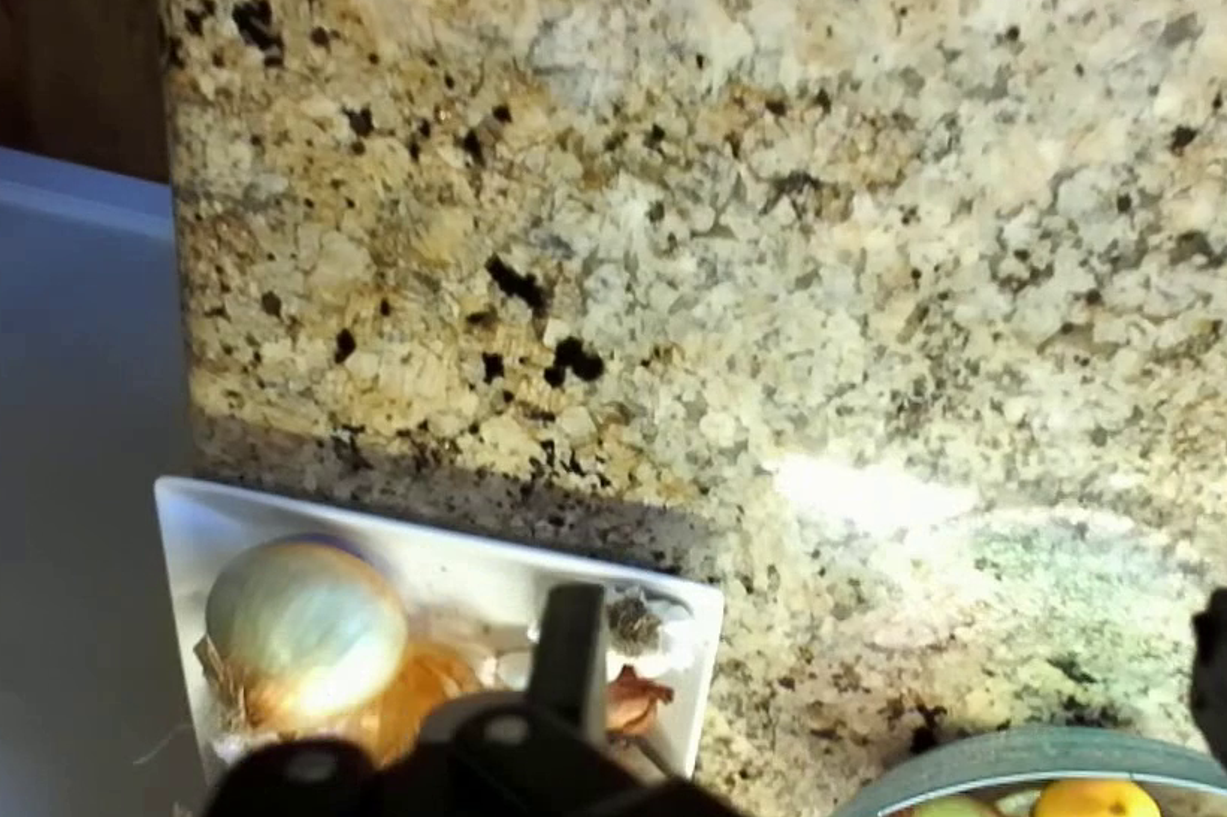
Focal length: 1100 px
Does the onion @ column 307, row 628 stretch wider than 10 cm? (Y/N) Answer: N
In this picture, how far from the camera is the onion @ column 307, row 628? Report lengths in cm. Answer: 48.2 cm
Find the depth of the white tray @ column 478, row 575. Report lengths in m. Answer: 0.523 m
